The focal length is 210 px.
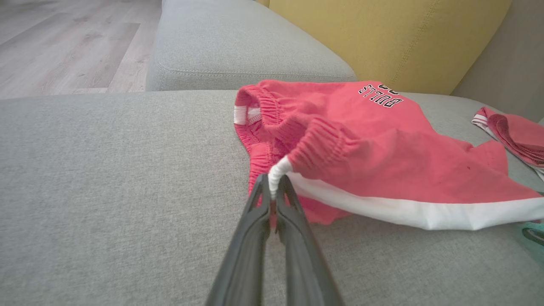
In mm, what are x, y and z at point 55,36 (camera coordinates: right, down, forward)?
(-1455, -844, 1298)

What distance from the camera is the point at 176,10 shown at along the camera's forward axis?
741mm

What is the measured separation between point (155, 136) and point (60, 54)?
5.059 feet

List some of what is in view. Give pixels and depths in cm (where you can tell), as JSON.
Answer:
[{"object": "yellow back cushion", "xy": [382, 38], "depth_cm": 55.4}, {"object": "gathered waistband", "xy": [316, 145]}]

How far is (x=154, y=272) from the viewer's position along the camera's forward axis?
4.77 inches

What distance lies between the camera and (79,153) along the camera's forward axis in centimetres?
17.9

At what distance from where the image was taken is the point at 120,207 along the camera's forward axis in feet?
0.480

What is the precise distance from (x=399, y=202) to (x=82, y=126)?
12.16 inches

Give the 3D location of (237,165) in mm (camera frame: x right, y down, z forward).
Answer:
(-31, 3, 190)

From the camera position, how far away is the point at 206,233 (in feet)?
0.464

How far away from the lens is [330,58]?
1.957 feet

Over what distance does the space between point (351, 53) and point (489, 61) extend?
1.313 ft

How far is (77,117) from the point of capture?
0.220 metres

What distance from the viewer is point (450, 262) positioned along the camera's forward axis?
0.502ft

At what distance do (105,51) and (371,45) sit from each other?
1490mm

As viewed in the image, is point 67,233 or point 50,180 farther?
point 50,180

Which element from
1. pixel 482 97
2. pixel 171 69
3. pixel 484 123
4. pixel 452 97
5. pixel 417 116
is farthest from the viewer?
pixel 482 97

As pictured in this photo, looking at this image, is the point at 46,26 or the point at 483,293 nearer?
the point at 483,293
